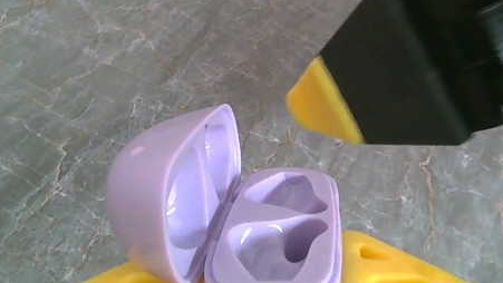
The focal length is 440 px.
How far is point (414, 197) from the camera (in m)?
0.282
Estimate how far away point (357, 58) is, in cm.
14.7
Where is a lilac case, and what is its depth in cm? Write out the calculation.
Position in the image: (260, 235)
Edges: (115, 232), (340, 232)
Span in pixels = 340 - 115 = 225 px
True span: about 3.6 cm
Distance from the camera = focal length * true span / span in pixels = 440 * 3.6 / 225 = 7.0 cm
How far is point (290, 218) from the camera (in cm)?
7.5
